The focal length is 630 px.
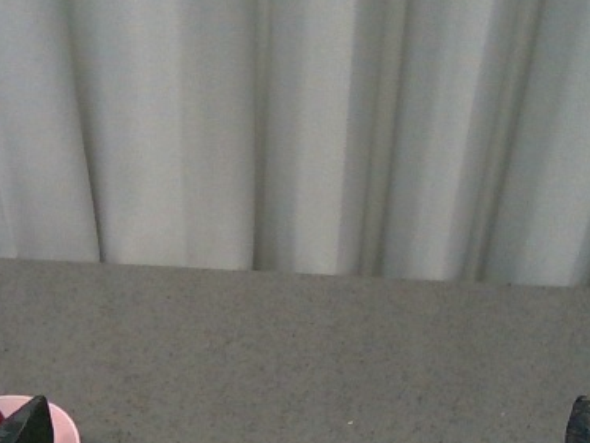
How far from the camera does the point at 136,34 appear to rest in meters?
0.593

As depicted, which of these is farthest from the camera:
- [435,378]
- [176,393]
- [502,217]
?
[502,217]

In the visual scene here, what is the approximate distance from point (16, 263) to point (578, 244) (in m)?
0.623

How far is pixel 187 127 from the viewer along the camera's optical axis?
24.60 inches

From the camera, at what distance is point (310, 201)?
0.687m

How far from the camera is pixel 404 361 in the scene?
572 mm

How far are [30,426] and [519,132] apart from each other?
68.1 centimetres

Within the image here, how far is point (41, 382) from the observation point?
520mm

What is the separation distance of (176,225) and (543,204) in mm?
398

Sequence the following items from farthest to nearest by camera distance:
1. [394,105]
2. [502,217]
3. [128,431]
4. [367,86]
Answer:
[502,217], [394,105], [367,86], [128,431]

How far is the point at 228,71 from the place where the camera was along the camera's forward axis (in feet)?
2.014

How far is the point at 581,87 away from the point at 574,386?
0.286 meters

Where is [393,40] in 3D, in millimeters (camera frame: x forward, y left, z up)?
(643, -95, 177)

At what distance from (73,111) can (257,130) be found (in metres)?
0.187

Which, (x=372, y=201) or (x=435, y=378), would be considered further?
(x=372, y=201)

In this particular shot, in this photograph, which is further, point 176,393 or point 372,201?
point 372,201

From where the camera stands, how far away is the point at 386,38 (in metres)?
0.638

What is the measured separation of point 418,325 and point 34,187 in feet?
1.389

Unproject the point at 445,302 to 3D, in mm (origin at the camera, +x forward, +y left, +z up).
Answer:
(668, -156, -86)

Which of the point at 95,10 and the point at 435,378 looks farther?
the point at 95,10

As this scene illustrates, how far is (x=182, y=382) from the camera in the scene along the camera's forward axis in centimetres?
53.0

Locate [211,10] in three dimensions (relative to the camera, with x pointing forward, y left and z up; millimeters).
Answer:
(581, 77, 190)

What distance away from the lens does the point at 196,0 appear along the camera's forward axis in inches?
22.54
